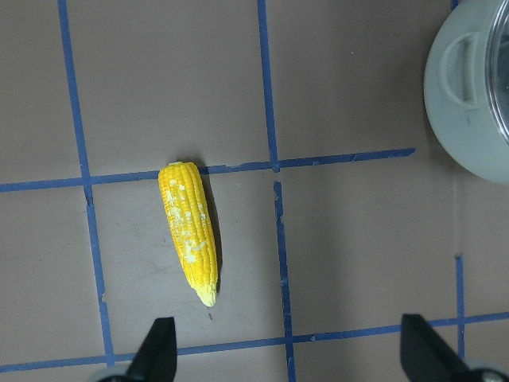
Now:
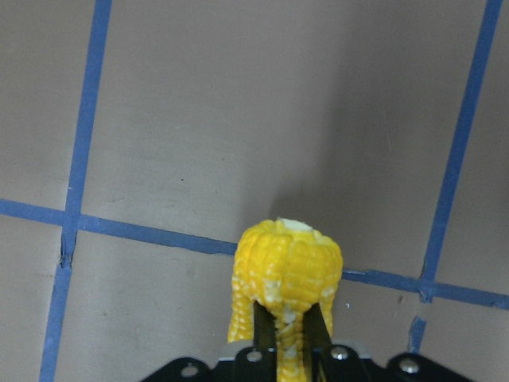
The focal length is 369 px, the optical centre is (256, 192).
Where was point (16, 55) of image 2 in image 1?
[35, 106]
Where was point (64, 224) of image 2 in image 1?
[83, 183]
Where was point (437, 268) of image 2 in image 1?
[277, 153]
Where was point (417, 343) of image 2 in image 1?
[279, 194]
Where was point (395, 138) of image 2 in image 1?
[234, 93]
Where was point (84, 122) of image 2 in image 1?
[78, 130]
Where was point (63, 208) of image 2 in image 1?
[80, 176]
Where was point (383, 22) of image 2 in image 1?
[210, 37]
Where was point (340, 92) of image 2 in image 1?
[200, 78]
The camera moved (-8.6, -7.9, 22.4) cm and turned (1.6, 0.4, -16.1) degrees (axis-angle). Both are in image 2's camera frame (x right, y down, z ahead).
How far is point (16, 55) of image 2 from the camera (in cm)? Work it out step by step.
Same point in image 1: (35, 106)
Lens distortion: small
With the camera's turn undone = (35, 106) rotated by (-1.6, -0.4, 16.1) degrees = (64, 59)
Shift in x = 64 - 16 = 48 px
Pixels from centre = 64 - 256 = -192 px
Depth = (focal length × move right - pixels from centre × move ahead) / shift = (369 × (-8.6) - (-192) × 22.4) / 48 = (-3173.4 - (-4300.8)) / 48 = 1127.4 / 48 = 23.5 cm
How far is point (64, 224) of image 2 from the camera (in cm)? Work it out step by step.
Same point in image 1: (83, 183)
Lens distortion: small
With the camera's turn undone = (83, 183) rotated by (-1.6, -0.4, 16.1) degrees = (88, 145)
Shift in y = 145 - 224 = -79 px
Pixels from centre = 145 - 192 = -47 px
Depth = (focal length × move down - pixels from centre × move ahead) / shift = (369 × (-7.9) - (-47) × 22.4) / (-79) = (-2915.1 - (-1052.8)) / (-79) = -1862.3 / (-79) = 23.6 cm
